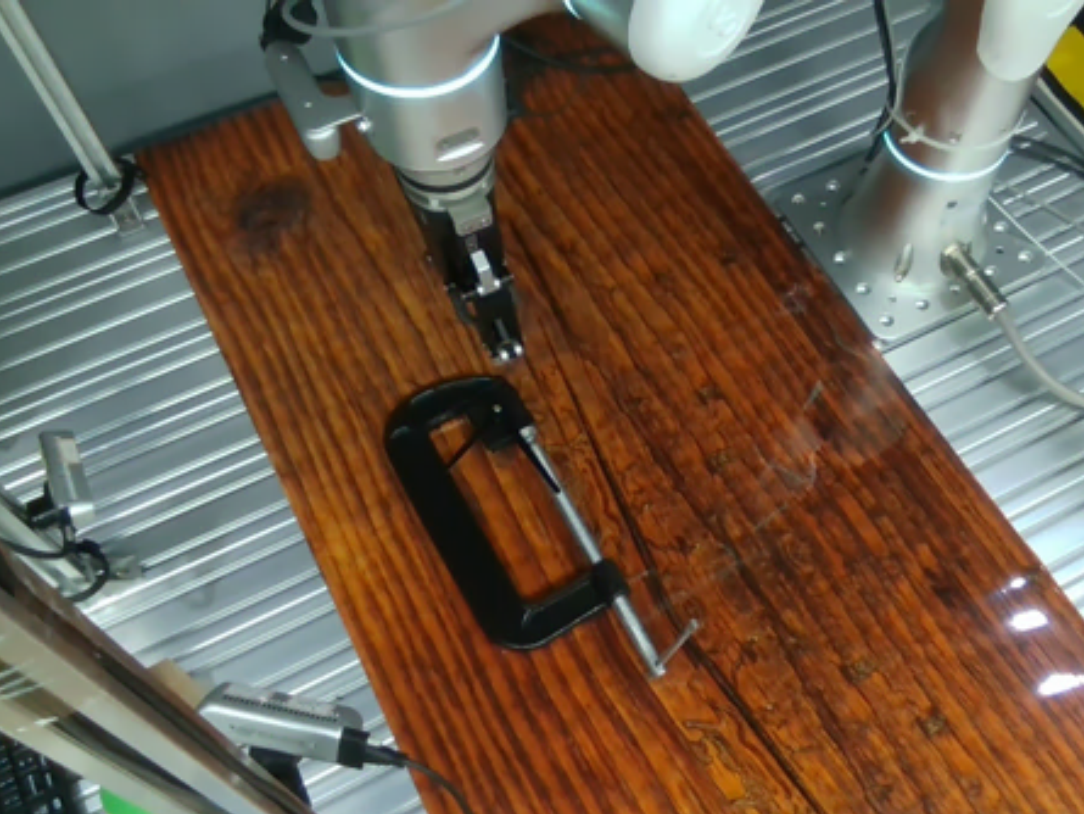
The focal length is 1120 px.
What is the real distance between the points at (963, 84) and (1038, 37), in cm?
7.2
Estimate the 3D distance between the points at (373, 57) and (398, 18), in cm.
3.7
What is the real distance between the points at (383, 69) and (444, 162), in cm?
8.5
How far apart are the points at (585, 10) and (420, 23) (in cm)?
9.5
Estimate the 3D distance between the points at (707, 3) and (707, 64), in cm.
4.8
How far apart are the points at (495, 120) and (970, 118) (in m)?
0.480
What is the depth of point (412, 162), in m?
0.738
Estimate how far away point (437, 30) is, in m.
0.645
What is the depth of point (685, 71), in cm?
65.7
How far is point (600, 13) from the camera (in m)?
0.640
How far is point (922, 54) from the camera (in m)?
0.999
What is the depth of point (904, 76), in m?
1.033
